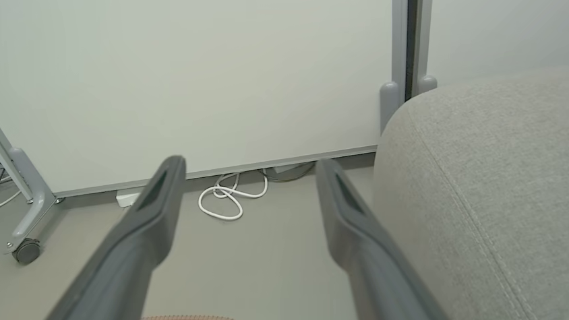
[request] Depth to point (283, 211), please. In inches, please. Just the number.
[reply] 31.5
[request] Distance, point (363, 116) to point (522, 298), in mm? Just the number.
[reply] 592
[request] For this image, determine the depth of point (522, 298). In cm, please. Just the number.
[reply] 22.4
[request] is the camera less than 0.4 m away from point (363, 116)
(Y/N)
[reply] N
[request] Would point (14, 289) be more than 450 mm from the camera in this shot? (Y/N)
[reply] Y
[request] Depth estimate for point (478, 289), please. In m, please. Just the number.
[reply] 0.252
